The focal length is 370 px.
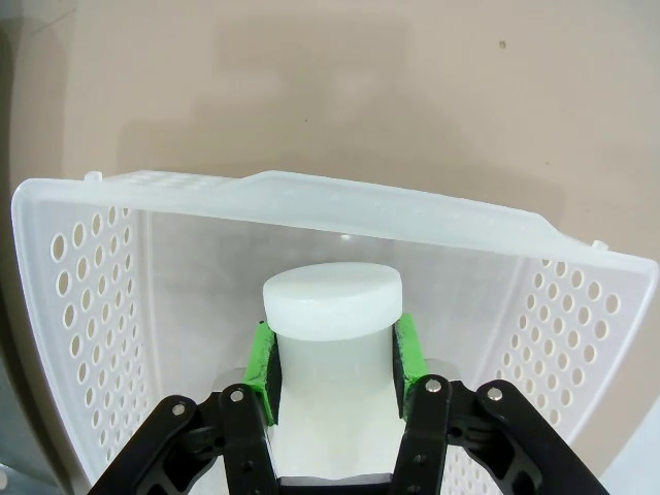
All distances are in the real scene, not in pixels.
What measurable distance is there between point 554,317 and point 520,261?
0.035 metres

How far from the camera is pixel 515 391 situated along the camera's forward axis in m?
0.094

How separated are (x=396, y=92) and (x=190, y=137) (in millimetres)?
88

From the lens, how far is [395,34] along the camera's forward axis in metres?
0.134

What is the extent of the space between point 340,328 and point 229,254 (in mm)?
64

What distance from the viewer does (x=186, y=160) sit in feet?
0.476

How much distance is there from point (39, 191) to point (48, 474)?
0.981ft

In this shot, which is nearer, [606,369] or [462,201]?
[462,201]

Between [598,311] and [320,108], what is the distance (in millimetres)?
144

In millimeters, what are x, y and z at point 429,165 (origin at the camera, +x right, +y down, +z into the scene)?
(43, -39, 155)

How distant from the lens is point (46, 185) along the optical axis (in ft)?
0.236

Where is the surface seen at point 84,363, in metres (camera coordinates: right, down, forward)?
(-0.092, 0.040, 0.113)

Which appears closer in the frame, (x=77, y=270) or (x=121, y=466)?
(x=121, y=466)

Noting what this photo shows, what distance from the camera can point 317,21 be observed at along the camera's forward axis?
0.129 metres

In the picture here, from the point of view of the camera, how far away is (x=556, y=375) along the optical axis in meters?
0.146

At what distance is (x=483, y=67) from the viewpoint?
0.463 feet

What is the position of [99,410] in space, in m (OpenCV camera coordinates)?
(-0.096, 0.065, 0.124)

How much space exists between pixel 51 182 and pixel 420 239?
93 millimetres

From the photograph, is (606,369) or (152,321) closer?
(606,369)

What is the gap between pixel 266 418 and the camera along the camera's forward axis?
0.356ft

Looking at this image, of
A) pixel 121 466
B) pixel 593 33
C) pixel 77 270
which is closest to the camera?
pixel 121 466

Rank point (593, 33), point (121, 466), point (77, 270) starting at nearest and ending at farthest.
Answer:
point (121, 466), point (77, 270), point (593, 33)

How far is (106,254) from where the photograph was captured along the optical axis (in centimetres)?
12.3
